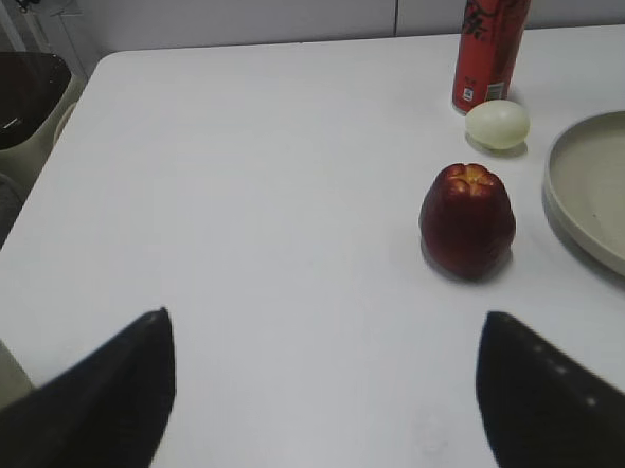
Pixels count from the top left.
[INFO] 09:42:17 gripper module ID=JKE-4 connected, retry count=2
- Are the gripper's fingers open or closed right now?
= Wide open
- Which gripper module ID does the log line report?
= JKE-4
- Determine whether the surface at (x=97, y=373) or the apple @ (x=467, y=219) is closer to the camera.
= surface at (x=97, y=373)
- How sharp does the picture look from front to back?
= The objects on the table look fairly clear, while the dark gripper fingers close to the camera are blurry.
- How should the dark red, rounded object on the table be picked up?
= Grip it gently around its sides so it doesn't get bruised or roll away.
